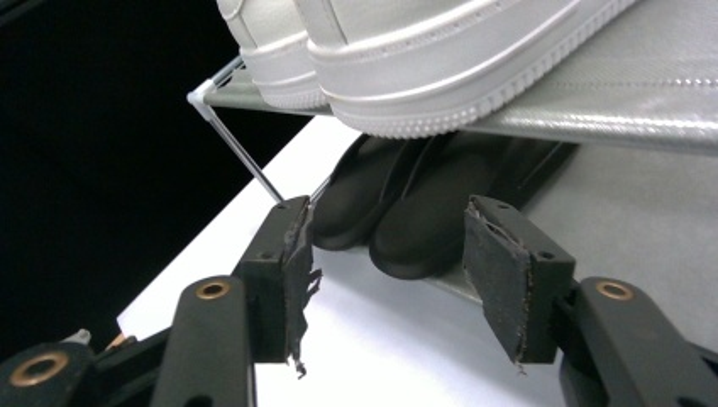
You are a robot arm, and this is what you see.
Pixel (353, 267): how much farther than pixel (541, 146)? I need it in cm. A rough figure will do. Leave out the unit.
5
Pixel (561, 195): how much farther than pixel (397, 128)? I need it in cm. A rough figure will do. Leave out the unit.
19
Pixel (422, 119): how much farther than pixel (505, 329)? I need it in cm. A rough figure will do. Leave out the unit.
4
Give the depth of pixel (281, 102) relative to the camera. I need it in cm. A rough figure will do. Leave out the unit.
20
